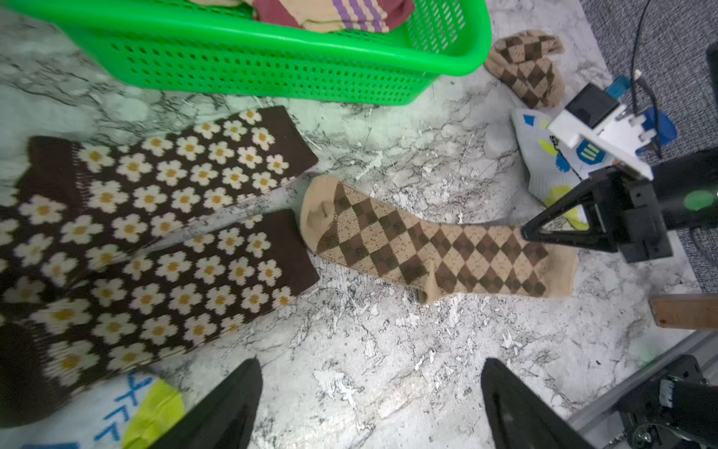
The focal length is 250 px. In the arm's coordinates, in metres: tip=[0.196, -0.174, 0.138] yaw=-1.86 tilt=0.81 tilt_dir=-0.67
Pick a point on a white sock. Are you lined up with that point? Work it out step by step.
White sock: at (97, 408)
Spot straight below the gripper: (311, 333)
Error right in the image ≈ -0.129 m
Error up in the image ≈ -0.033 m
Image right, in the arm's axes = (cos(yaw), sin(yaw)) = (cos(-1.86), sin(-1.86)) = (-0.285, -0.958)
Image up, in the arm's axes = (-sin(yaw), cos(yaw)) = (0.958, -0.285)
Move = error right · image right + error up · image up = -0.129 · (-0.285, -0.958) + (-0.033) · (0.958, -0.285) = (0.005, 0.133) m
New position = tip + move = (0.196, -0.174) + (0.005, 0.133) = (0.201, -0.041) m
Distance to move = √(0.005² + 0.133²) = 0.133 m
Lined up (within 0.02 m)? 0.133 ≥ 0.02, so no
